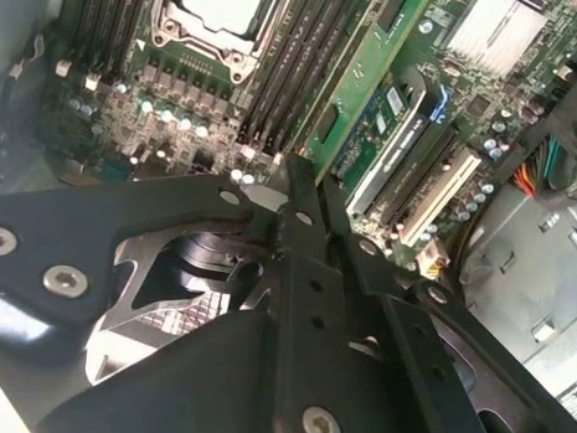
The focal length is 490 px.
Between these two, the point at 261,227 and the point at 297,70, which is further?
the point at 297,70

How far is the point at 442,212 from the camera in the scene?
1.237ft

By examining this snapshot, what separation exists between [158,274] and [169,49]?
24.9 centimetres

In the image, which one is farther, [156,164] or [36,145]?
[156,164]

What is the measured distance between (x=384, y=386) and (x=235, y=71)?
0.273 m

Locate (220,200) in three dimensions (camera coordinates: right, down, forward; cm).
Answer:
(-1.6, -0.4, 11.6)

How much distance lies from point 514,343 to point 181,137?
0.259m

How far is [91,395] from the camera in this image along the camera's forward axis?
0.208 feet

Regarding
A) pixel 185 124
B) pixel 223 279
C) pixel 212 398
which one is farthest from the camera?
pixel 185 124

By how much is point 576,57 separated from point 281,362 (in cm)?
32.0

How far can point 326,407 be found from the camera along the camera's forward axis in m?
0.070

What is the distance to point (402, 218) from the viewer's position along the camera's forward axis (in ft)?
1.262

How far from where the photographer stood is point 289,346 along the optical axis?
77 millimetres

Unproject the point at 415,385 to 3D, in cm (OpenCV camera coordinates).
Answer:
(2.1, 2.8, 8.2)

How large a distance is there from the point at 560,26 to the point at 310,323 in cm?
30.5

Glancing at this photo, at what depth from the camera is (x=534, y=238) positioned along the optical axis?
12.62 inches

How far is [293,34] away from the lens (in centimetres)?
31.1

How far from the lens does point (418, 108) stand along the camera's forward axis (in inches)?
10.46

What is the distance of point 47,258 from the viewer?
0.076 metres

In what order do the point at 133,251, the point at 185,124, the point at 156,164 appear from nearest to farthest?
1. the point at 133,251
2. the point at 185,124
3. the point at 156,164

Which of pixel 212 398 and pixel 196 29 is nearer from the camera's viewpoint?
pixel 212 398

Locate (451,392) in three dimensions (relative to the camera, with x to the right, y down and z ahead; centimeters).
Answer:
(2.8, 3.0, 8.5)

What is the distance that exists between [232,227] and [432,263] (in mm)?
290
